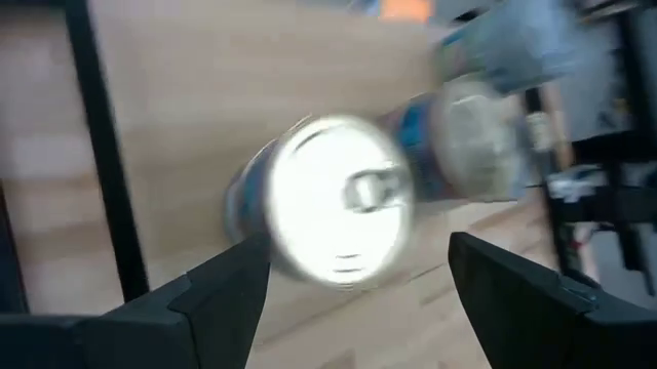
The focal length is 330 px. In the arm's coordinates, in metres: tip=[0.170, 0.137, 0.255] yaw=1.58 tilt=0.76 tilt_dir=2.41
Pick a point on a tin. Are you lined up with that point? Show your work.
Tin: at (320, 193)
Spot straight below the gripper: (304, 246)
Gap right in the image ~ 0.007 m
Gap up in the image ~ 0.023 m
Image right, in the arm's axes = (cos(yaw), sin(yaw)) = (cos(1.58), sin(1.58)) = (-0.009, 1.000)
Image up, in the arm's axes = (-sin(yaw), cos(yaw)) = (-1.000, -0.009)
Move = gap right * image right + gap up * image up = 0.007 * (-0.009, 1.000) + 0.023 * (-1.000, -0.009) = (-0.023, 0.007) m
Target = tip + move = (0.170, 0.137) + (-0.023, 0.007) = (0.147, 0.144) m
Length of the move = sqrt((-0.023)**2 + 0.007**2) = 0.024 m
Lined up (within 0.02 m)? 0.024 >= 0.02, so no
